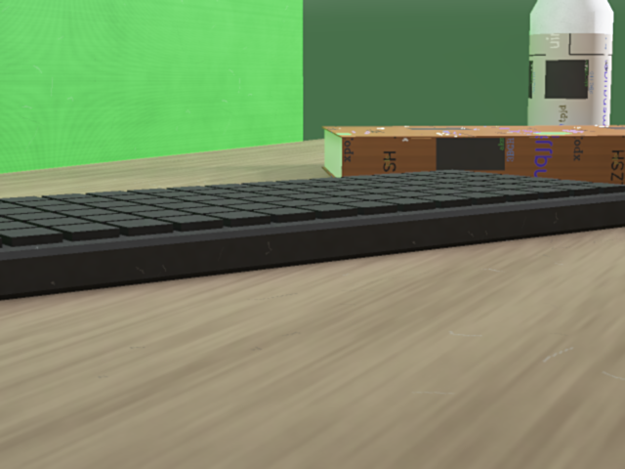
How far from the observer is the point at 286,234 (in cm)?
38.2

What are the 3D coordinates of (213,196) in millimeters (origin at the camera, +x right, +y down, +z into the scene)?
(-39, -15, 451)

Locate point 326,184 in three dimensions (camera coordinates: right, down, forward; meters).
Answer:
(0.006, -0.022, 0.507)

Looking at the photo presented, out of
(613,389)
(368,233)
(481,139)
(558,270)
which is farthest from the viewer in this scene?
(481,139)

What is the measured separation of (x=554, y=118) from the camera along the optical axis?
863 mm

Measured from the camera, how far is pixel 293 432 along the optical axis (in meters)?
0.204

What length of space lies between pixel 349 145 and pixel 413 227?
26.3 centimetres

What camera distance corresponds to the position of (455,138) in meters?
0.678

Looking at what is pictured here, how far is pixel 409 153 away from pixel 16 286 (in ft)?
1.256

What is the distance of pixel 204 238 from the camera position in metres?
0.364

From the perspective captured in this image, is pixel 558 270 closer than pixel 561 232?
Yes

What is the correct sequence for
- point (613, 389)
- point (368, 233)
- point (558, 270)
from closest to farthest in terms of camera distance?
1. point (613, 389)
2. point (558, 270)
3. point (368, 233)

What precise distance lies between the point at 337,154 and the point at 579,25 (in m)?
0.244

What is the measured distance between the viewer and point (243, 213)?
0.394 m

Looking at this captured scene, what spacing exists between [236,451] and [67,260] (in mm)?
157

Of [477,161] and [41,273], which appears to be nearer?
[41,273]

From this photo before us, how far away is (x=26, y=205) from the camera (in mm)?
421

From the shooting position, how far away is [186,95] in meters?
1.111

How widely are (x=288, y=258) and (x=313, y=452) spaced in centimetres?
19.3

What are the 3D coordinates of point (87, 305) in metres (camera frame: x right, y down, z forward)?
(-0.063, 0.020, 0.320)

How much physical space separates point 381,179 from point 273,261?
0.162 meters

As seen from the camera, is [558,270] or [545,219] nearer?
[558,270]

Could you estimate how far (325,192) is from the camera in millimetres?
467
